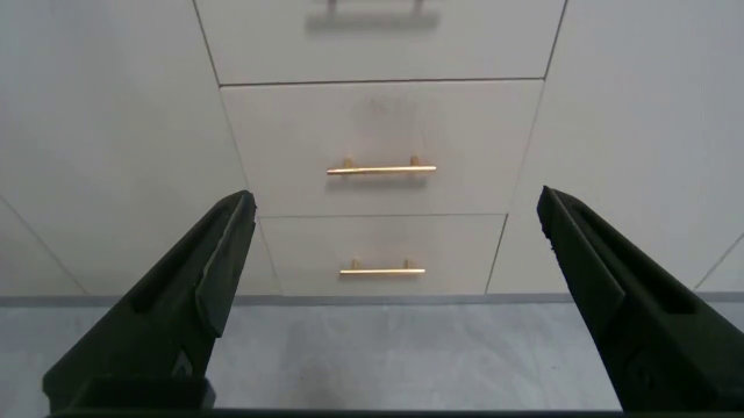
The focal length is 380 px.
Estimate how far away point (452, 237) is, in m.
0.724
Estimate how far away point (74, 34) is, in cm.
44.9
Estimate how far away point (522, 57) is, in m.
0.479
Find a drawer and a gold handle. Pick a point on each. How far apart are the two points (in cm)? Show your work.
Drawer: at (280, 41), depth ≈ 45.9 cm
Gold handle: at (347, 170), depth ≈ 57.7 cm
Offset in the image plane ≈ 16.3 cm
Depth offset = 57.7 − 45.9 = 11.8 cm
Straight-line distance = √(offset in the image plane² + depth offset²) = √(16.3² + 11.8²) = 20.1 cm
